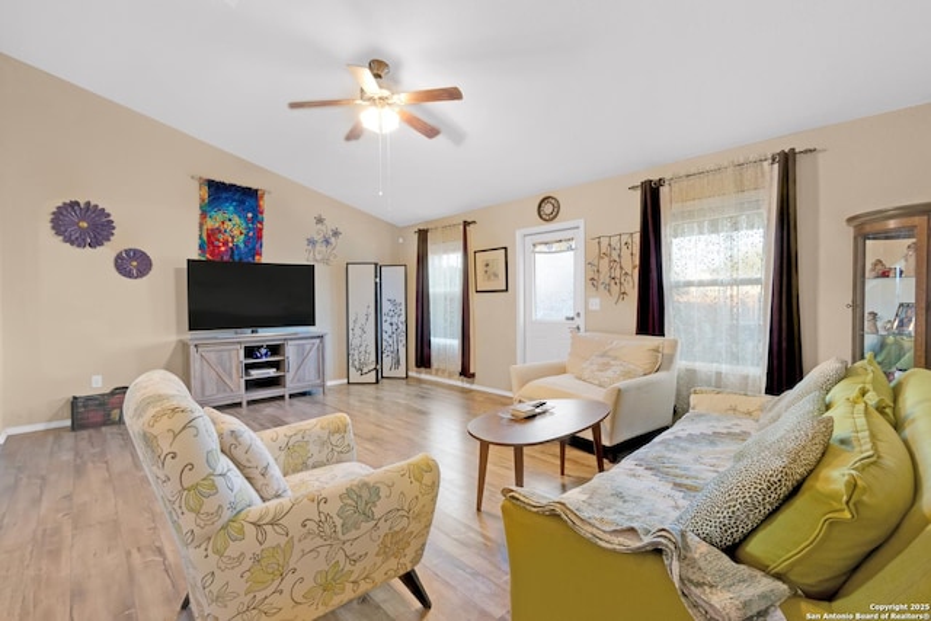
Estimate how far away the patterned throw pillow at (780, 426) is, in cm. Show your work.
Edges: (733, 460), (825, 399)
Physical size: about 34.8 cm
Size in the image = sqrt((825 - 733)^2 + (460 - 399)^2) = 110 px
Focal length: about 430 px
Depth = focal length * physical size / size in the image = 430 * 34.8 / 110 = 136.0 cm
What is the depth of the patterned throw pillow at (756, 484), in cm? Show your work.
Edges: (698, 538), (830, 416)
Physical size: about 39.6 cm
Size in the image = sqrt((830 - 698)^2 + (538 - 416)^2) = 180 px
Depth = focal length * physical size / size in the image = 430 * 39.6 / 180 = 94.6 cm
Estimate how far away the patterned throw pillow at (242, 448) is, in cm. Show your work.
Edges: (208, 407), (283, 497)
Physical size: about 37.6 cm
Size in the image = sqrt((283 - 208)^2 + (497 - 407)^2) = 117 px
Depth = focal length * physical size / size in the image = 430 * 37.6 / 117 = 138.2 cm
